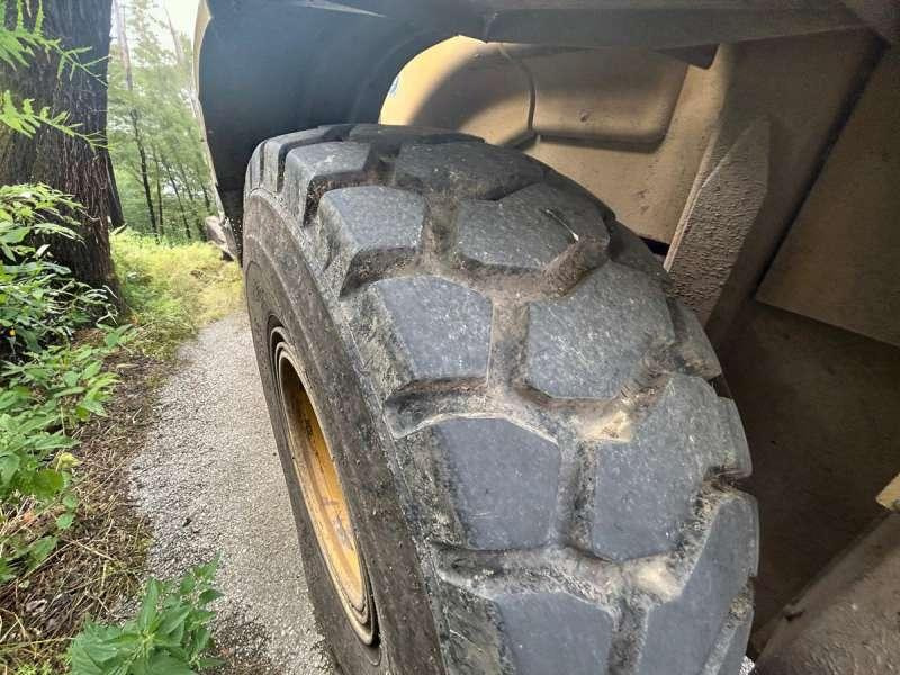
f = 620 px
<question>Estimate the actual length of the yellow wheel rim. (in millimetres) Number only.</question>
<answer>580</answer>
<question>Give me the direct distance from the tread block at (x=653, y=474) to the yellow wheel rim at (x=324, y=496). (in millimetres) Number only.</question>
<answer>678</answer>
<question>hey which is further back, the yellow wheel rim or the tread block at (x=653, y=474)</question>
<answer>yellow wheel rim</answer>
